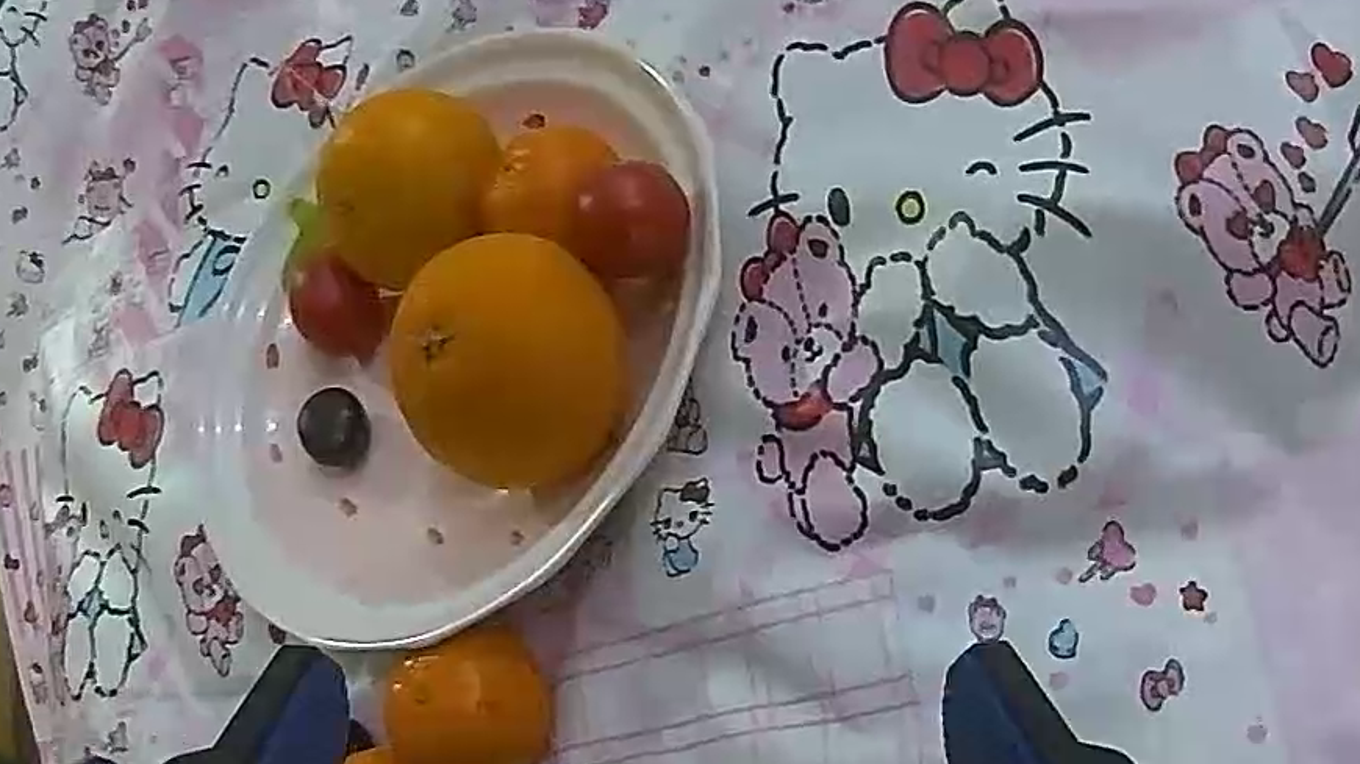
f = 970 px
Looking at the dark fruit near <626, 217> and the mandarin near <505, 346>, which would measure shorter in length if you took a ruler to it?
the dark fruit

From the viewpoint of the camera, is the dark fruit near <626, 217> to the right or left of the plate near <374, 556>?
right

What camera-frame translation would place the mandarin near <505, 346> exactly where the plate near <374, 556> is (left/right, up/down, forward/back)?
left: 49 mm / down: 59 mm / forward: 60 mm

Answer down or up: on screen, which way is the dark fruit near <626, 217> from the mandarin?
up

